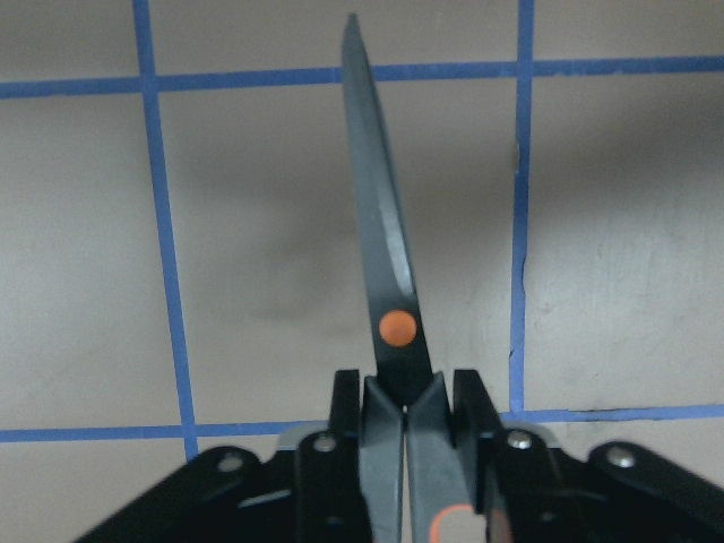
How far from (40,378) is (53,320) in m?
0.044

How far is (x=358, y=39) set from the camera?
142mm

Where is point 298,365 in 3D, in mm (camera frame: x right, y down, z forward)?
(-49, 68, 370)

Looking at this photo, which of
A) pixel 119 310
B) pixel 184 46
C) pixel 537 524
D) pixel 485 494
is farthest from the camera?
pixel 119 310

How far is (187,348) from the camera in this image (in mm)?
368

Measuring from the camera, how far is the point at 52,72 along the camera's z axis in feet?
1.116

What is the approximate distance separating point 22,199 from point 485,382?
342mm

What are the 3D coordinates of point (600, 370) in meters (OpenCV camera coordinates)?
(0.166, 0.071, 0.372)

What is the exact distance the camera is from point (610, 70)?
13.55 inches

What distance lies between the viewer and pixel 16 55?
0.339 m

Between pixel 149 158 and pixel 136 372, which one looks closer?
pixel 149 158

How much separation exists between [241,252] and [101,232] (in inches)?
3.78

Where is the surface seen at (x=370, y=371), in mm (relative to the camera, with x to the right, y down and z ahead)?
(2, 71, 369)

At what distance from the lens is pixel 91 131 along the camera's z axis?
34.6 centimetres

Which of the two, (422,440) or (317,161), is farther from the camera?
(317,161)

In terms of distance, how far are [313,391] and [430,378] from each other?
24.3 centimetres

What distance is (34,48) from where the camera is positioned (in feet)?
1.109

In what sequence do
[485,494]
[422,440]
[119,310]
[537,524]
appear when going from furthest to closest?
[119,310], [422,440], [485,494], [537,524]

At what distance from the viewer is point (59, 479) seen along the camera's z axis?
38.4 centimetres

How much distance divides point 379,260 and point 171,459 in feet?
1.029

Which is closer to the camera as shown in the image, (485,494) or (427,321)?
(485,494)

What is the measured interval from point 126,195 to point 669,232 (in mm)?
371

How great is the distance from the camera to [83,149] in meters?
0.347
